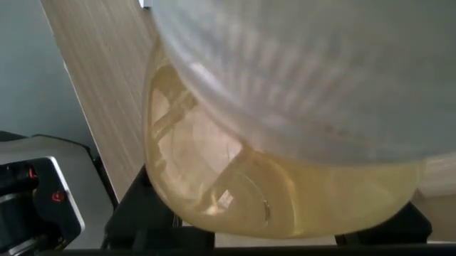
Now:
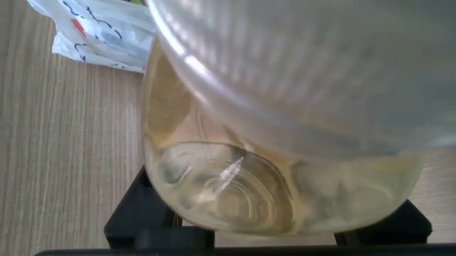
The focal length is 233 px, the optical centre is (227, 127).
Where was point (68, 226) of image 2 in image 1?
[116, 35]
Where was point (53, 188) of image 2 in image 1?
[101, 20]
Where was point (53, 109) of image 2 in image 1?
out of view
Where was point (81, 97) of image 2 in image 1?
out of view
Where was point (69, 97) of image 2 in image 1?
out of view
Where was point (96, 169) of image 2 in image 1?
[119, 11]
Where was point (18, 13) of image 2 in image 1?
out of view
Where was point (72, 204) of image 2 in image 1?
[114, 26]
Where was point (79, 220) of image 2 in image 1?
[120, 32]
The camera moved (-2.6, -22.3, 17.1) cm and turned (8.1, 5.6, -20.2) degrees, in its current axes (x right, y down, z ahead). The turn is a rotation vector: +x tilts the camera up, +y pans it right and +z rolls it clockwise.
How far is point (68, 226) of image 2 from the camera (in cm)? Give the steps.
Same point in image 1: (116, 35)
Lens distortion: small
Without the rotation = (116, 35) rotated by (-8.1, -5.6, 20.2) degrees = (128, 32)
Disparity in y = 32 - 226 = -194 px
Pixels from centre = 32 - 127 = -95 px
Depth = (focal length · move down - pixels from centre · move ahead) / disparity = (233 · (-22.3) - (-95) · 17.1) / (-194) = (-5195.9 - (-1624.5)) / (-194) = -3571.4 / (-194) = 18.4 cm
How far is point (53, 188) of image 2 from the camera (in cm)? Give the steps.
Same point in image 1: (101, 20)
Lens distortion: small
Without the rotation = (101, 20) rotated by (-8.1, -5.6, 20.2) degrees = (119, 14)
Disparity in y = 14 - 188 = -174 px
Pixels from centre = 14 - 127 = -113 px
Depth = (focal length · move down - pixels from centre · move ahead) / disparity = (233 · (-22.3) - (-113) · 17.1) / (-174) = (-5195.9 - (-1932.3)) / (-174) = -3263.6 / (-174) = 18.8 cm
